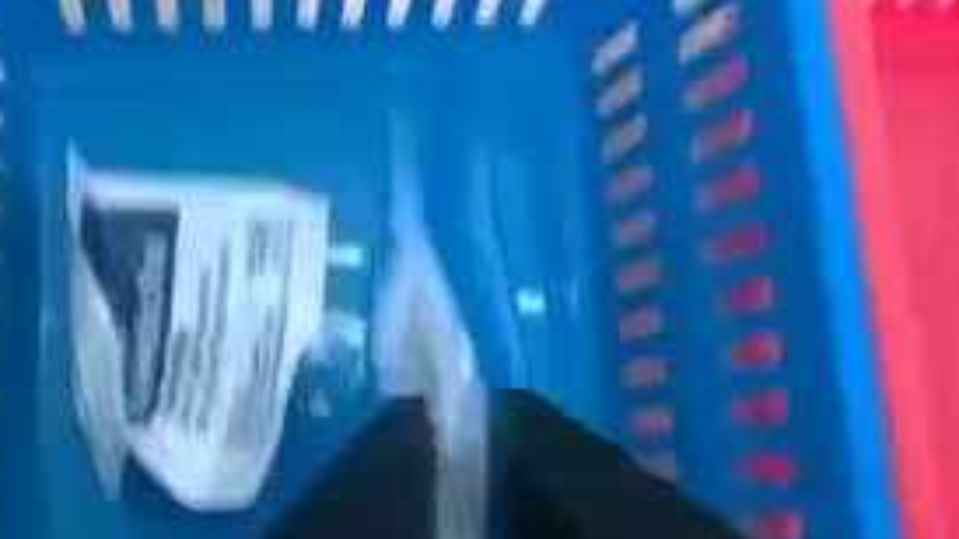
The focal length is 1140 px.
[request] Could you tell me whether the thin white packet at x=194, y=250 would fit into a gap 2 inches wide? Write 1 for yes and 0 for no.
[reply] 1
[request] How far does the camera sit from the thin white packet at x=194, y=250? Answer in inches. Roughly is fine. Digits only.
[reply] 7
